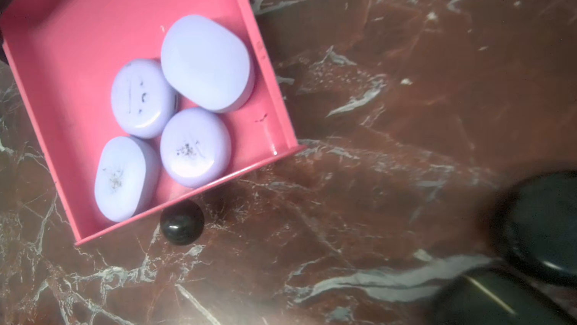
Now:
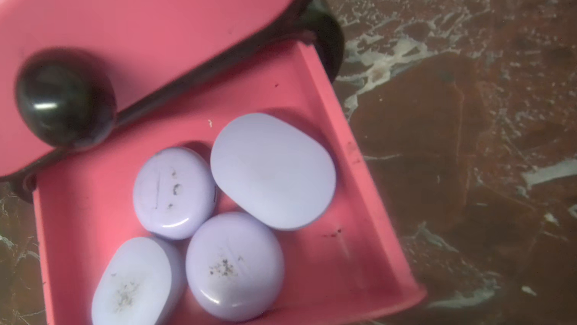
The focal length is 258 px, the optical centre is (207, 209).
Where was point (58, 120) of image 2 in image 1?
moved
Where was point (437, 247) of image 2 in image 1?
[340, 65]
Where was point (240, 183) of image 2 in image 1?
moved
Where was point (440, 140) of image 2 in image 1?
out of view
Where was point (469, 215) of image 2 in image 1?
[368, 30]
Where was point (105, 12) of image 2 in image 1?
out of view
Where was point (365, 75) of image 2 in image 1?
out of view
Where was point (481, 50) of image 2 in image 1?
out of view
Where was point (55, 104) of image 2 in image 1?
out of view
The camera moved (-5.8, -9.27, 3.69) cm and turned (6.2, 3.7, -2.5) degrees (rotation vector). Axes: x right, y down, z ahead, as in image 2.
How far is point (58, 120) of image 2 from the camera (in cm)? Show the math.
Same point in image 1: it moved, so can't triangulate
Depth by eye ≈ 8.0 cm
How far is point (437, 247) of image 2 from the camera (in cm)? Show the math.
Same point in image 1: (340, 65)
Lens distortion: small, but non-square pixels can throw off triangulation
Depth by eye ≈ 16.0 cm
